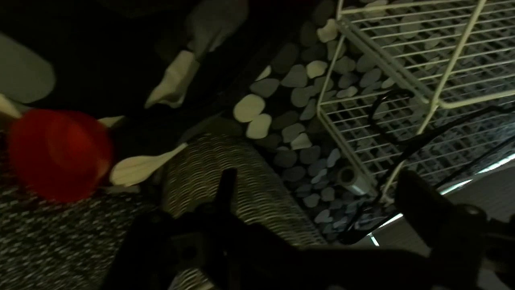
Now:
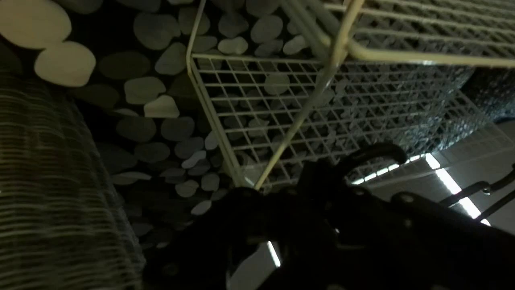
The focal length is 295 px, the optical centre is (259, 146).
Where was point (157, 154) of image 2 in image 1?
[296, 174]
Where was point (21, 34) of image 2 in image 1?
[242, 116]
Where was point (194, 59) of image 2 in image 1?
[321, 106]
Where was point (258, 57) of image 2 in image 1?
[363, 95]
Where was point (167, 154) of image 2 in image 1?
[303, 174]
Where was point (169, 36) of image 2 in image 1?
[308, 96]
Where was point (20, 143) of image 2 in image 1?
[252, 173]
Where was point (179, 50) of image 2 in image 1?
[313, 103]
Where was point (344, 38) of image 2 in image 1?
[436, 100]
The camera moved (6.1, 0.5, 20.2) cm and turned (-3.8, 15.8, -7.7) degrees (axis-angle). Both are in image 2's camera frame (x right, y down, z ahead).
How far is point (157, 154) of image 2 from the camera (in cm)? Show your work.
Match in image 1: (296, 174)
Lens distortion: small
Without the rotation = (296, 174) rotated by (3.8, -15.8, 7.7) degrees = (212, 154)
Shift in x = 212 - 157 = 55 px
Pixels from centre = 212 - 259 = -47 px
Depth = (focal length * move right - pixels from centre * move ahead) / shift = (295 * 6.1 - (-47) * 20.2) / 55 = (1799.5 - (-949.4)) / 55 = 2748.9 / 55 = 50.0 cm
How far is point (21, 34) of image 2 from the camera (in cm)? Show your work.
Match in image 1: (242, 116)
Lens distortion: small
Without the rotation = (242, 116) rotated by (3.8, -15.8, 7.7) degrees = (162, 86)
Shift in x = 162 - 21 = 141 px
Pixels from centre = 162 - 259 = -97 px
Depth = (focal length * move right - pixels from centre * move ahead) / shift = (295 * 6.1 - (-97) * 20.2) / 141 = (1799.5 - (-1959.4)) / 141 = 3758.9 / 141 = 26.7 cm
